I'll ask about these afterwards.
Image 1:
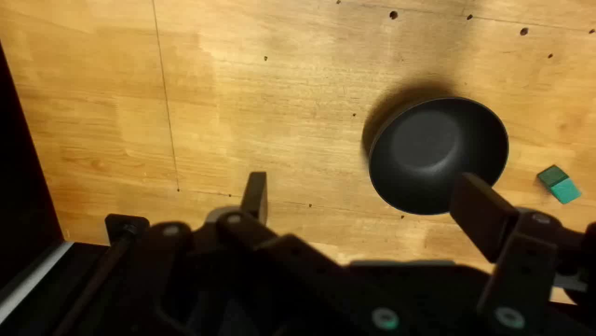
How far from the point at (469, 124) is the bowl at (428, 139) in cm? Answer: approx. 5.4 cm
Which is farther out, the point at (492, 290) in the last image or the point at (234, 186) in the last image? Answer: the point at (234, 186) in the last image
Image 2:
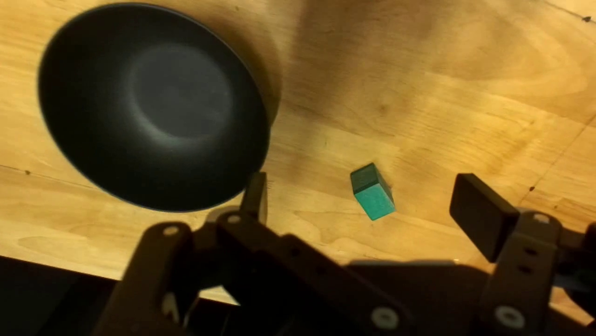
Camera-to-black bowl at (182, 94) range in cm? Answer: approx. 31.0 cm
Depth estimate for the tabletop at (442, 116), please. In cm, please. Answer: approx. 31.4 cm
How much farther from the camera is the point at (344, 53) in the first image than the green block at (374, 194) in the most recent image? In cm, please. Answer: 12.6 cm
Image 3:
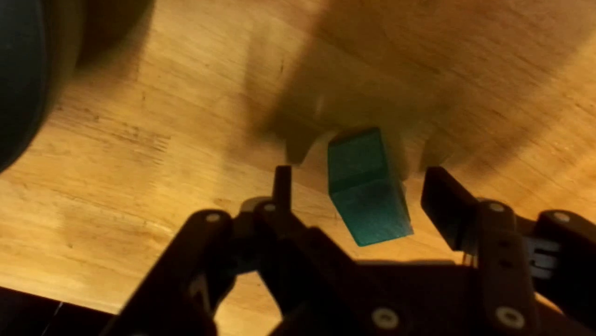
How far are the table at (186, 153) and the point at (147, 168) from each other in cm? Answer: approx. 2.5 cm
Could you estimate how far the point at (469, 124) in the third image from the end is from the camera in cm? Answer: approx. 45.0 cm
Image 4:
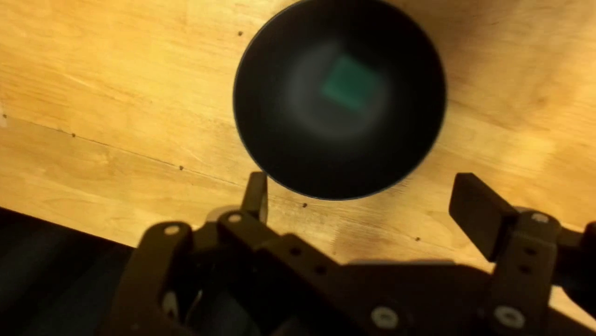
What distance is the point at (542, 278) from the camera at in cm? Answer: approx. 8.1 cm
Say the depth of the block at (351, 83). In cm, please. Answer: approx. 32.8 cm
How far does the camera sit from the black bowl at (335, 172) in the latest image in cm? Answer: approx. 34.0 cm
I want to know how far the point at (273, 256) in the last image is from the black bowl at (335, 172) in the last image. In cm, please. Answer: approx. 25.7 cm
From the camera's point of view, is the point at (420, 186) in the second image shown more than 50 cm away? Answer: no
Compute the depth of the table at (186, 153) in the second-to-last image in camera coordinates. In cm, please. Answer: approx. 17.5 cm
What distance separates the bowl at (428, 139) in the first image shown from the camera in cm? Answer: approx. 47.6 cm
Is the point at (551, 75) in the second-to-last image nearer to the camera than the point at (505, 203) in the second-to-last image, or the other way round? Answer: the point at (551, 75) in the second-to-last image
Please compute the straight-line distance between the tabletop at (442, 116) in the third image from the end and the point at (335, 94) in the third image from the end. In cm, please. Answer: approx. 10.1 cm
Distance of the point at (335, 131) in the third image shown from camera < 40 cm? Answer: yes
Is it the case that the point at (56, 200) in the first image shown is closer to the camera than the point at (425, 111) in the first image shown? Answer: no
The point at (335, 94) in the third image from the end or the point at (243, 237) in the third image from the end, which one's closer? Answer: the point at (243, 237) in the third image from the end
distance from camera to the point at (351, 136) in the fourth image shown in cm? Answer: approx. 34.7 cm
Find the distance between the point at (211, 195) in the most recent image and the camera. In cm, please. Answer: approx. 41.1 cm
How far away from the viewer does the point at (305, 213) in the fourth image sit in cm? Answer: approx. 39.9 cm
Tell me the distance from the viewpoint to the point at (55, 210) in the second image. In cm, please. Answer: approx. 38.7 cm
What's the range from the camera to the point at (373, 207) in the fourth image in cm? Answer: approx. 38.0 cm
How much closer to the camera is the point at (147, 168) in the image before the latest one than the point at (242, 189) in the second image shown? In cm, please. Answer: 12.1 cm
